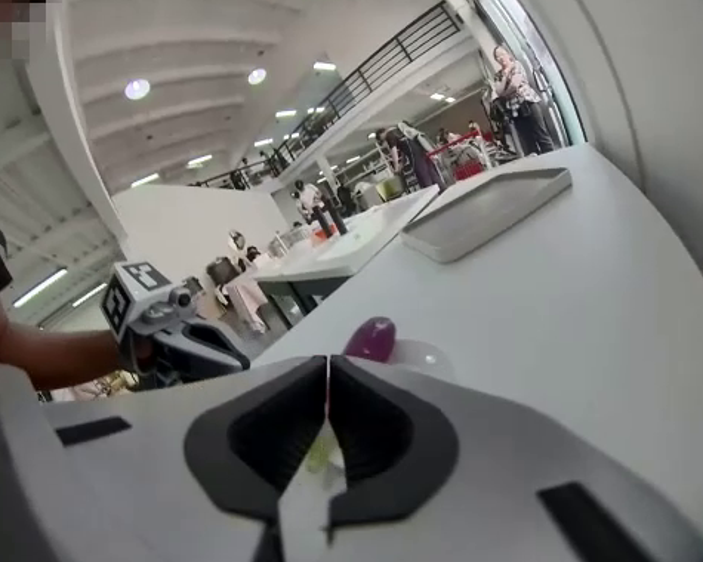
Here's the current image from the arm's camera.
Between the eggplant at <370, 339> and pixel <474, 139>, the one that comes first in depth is the eggplant at <370, 339>.
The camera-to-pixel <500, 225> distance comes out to 0.37 meters.
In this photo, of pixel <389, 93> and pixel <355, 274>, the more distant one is pixel <389, 93>.
